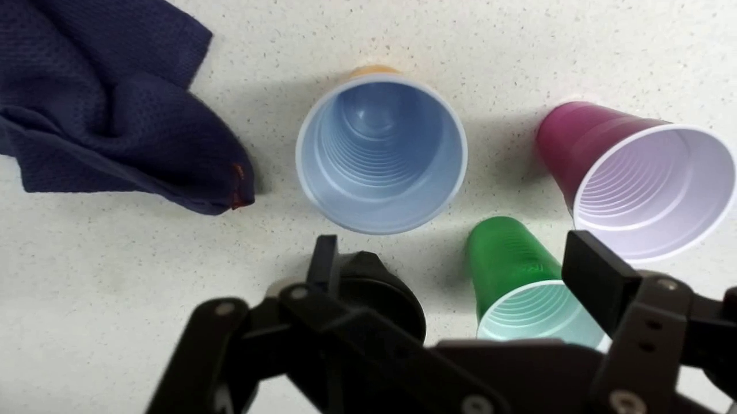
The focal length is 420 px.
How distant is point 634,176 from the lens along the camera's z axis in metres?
0.293

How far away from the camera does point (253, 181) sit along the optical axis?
377 mm

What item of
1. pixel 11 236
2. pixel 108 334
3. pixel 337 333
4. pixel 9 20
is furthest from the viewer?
pixel 108 334

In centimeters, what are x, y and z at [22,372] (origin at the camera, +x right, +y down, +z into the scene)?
(-41.4, 19.6, 50.2)

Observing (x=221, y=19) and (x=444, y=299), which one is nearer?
(x=221, y=19)

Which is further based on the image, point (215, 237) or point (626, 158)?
point (215, 237)

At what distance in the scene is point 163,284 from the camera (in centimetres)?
43.5

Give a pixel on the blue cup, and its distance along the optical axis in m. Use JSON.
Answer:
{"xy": [380, 154], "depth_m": 0.315}

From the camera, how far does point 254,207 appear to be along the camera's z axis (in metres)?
0.391

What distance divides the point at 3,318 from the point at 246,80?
1.296 feet

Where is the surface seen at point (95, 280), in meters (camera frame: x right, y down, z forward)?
(-0.283, 0.076, 0.435)

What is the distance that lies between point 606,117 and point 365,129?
0.554ft

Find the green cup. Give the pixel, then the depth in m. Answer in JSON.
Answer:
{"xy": [509, 259], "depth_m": 0.319}

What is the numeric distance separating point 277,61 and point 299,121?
0.050 metres

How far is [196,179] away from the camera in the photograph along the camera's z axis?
0.344 meters

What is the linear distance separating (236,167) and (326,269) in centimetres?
23.9

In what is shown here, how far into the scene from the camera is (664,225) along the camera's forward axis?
275 millimetres

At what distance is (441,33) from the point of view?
12.53 inches

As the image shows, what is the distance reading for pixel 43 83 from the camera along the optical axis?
0.291m
